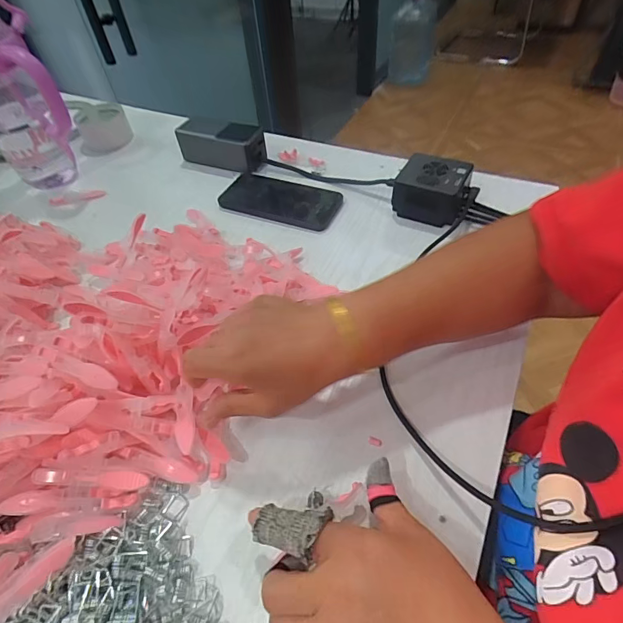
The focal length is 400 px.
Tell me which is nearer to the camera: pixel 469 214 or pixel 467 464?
pixel 467 464

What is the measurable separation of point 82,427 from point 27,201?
485 mm

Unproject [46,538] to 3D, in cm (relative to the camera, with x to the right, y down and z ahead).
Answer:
(-17.7, 15.2, 26.9)

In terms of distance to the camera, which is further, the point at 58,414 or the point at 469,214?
the point at 469,214

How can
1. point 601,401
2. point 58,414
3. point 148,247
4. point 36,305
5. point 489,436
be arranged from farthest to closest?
point 148,247
point 36,305
point 489,436
point 58,414
point 601,401

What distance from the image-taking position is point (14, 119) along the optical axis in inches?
23.11

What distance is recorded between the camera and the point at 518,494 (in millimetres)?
298

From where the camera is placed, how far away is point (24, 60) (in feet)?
1.547

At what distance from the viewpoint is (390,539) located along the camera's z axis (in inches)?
8.81

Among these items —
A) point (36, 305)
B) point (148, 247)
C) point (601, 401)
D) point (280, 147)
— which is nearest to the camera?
point (601, 401)

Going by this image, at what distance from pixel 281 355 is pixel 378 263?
0.231 metres

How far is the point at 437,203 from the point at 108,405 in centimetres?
39.8

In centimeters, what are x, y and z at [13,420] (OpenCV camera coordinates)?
(-21.2, 7.7, 28.5)

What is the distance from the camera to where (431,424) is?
329mm

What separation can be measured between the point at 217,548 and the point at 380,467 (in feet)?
0.422

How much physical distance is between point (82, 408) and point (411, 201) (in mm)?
397

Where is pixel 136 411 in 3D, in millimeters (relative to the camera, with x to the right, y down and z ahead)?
(-133, 76, 307)

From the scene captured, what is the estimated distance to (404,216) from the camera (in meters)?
0.505

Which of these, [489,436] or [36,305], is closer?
[489,436]

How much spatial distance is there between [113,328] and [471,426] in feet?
1.002

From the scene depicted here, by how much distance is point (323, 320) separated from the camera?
11.16 inches

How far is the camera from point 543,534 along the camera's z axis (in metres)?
0.235

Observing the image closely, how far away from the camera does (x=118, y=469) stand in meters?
0.298
